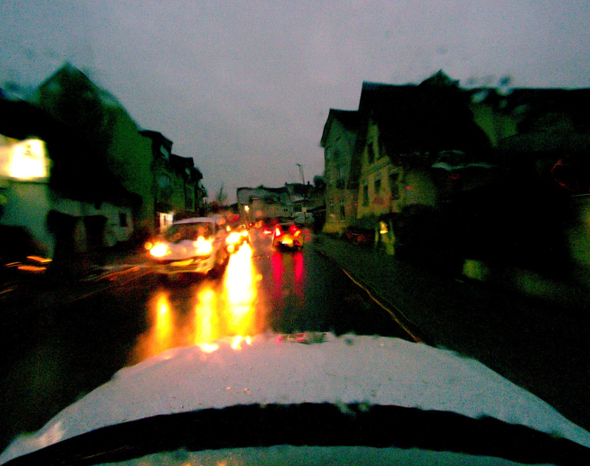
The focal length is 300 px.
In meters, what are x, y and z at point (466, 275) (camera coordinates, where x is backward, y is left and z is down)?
(-7.05, -3.98, 0.97)

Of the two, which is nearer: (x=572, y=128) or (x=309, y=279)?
(x=309, y=279)

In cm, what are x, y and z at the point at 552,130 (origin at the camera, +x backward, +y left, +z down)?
(-1442, -1257, -492)

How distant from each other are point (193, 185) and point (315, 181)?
2415cm

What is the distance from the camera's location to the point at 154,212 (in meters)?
23.8

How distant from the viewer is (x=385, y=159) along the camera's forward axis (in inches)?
634

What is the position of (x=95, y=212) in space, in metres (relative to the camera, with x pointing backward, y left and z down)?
(-17.22, 11.26, -1.15)

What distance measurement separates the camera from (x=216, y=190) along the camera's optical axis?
47.5 meters

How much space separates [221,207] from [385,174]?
1395 inches

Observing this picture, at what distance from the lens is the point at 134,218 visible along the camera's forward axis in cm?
2309

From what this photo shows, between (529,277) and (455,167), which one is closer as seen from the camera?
(529,277)

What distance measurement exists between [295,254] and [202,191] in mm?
42797

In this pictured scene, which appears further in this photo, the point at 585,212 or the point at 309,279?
the point at 309,279

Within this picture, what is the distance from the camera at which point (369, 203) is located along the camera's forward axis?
19056mm

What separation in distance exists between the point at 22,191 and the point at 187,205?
24130 millimetres

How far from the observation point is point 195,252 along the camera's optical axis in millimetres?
8747

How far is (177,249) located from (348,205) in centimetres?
2163

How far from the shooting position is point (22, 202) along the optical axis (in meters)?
11.4

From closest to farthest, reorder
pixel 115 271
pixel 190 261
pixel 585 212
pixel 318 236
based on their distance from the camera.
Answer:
pixel 585 212
pixel 190 261
pixel 115 271
pixel 318 236

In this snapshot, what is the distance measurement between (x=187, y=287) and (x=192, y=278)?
0.92 feet

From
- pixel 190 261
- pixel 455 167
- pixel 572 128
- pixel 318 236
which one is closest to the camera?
pixel 190 261

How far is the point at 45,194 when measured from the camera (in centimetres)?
1242

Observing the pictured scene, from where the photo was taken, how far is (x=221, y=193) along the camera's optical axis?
47844mm
